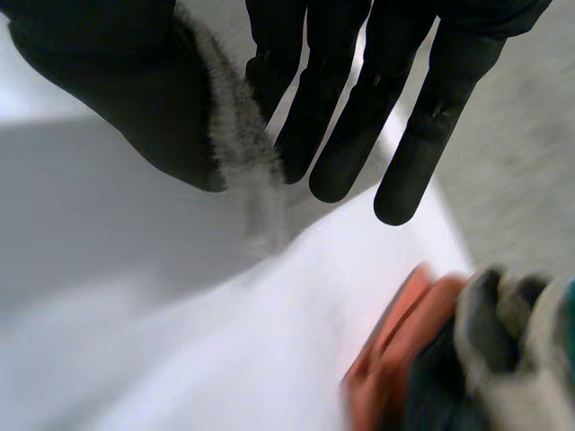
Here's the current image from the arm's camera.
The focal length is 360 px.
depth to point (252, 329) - 19.4 centimeters
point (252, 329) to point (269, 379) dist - 2.9 centimeters
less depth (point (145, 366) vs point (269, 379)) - Point (145, 366)
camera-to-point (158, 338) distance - 15.7 centimeters
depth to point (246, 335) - 19.0 centimeters
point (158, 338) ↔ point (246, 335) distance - 5.0 centimeters
